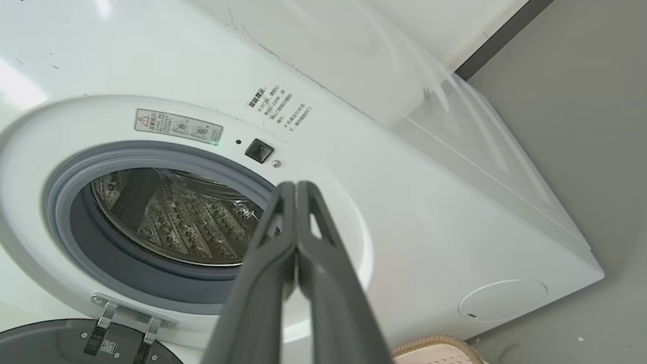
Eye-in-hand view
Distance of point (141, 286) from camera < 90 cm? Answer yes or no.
Yes.
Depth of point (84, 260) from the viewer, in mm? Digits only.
482
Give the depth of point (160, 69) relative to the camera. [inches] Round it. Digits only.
11
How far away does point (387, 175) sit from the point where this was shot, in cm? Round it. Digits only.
35
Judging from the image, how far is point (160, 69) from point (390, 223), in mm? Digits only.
271
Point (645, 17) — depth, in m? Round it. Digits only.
0.62
